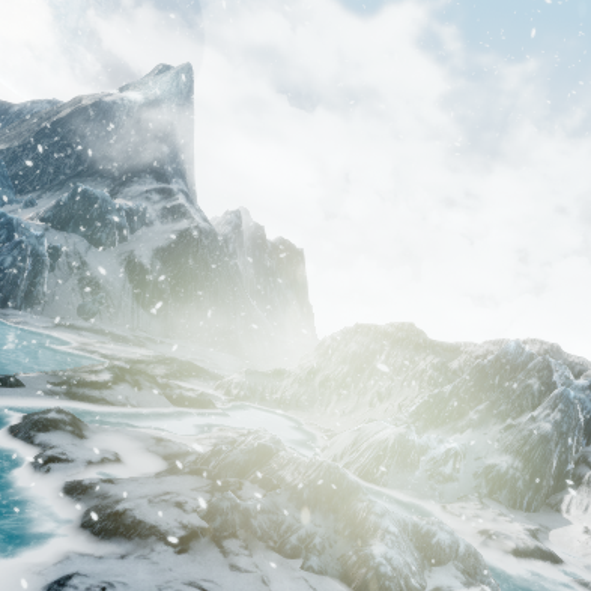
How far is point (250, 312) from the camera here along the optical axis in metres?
47.3

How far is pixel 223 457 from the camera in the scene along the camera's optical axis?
8.49m

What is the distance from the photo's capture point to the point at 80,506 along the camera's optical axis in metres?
7.00

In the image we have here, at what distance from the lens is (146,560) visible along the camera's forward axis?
5.74 m

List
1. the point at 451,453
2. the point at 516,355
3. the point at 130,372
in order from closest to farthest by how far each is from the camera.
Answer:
the point at 451,453
the point at 130,372
the point at 516,355

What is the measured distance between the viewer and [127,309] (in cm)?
3700

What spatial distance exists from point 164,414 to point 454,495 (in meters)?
8.46

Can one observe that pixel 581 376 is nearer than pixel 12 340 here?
Yes

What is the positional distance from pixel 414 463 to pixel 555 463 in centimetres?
475

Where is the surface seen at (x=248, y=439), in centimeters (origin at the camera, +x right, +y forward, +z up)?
(-84, 931, -280)

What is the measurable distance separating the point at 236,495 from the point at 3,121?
98.0 metres

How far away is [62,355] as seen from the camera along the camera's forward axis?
2082cm

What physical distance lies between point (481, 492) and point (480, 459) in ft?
4.56

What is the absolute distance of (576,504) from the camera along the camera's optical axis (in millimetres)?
12007

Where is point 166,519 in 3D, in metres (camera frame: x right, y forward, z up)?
(-1.65, 6.49, -2.97)

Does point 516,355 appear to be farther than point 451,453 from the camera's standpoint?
Yes

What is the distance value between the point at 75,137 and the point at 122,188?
32.0 feet

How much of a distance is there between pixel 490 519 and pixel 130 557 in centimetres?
826

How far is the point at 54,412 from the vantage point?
396 inches

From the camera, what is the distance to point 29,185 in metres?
52.1

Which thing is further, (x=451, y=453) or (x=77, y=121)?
(x=77, y=121)

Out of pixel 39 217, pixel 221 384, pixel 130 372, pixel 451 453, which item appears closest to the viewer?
pixel 451 453

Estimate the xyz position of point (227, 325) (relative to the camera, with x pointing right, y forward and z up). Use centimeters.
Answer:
(-547, 4240, -276)
